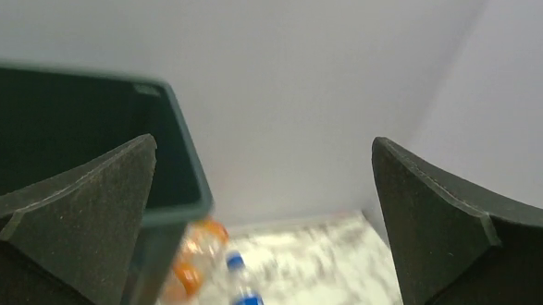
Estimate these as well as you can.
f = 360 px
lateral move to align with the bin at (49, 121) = 30.0 centimetres to the left
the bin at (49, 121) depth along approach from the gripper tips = 20.4 centimetres
